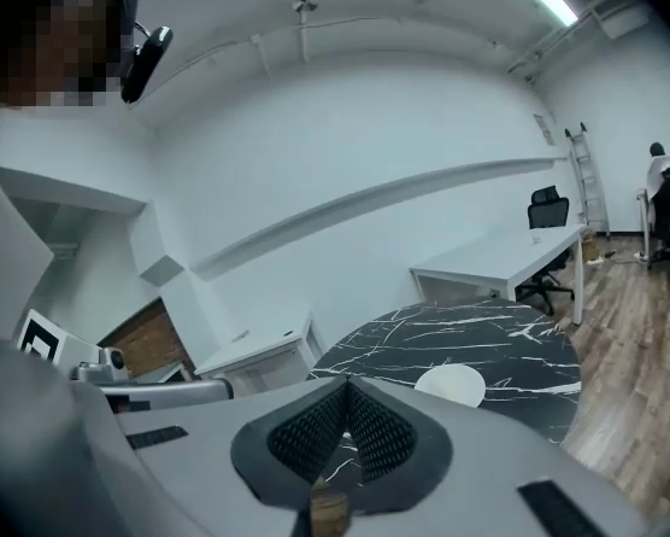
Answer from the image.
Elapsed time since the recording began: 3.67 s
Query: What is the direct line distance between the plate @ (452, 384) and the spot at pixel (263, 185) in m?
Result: 1.58 m
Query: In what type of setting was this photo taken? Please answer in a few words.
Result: An indoor office or workspace
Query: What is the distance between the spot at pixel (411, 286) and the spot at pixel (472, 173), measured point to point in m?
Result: 1.46 m
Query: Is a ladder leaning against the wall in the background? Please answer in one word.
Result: Yes
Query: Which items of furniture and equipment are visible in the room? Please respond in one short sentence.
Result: Desks, a round table, an office chair and a ladder are visible.
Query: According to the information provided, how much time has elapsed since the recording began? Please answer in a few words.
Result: 3.67 seconds
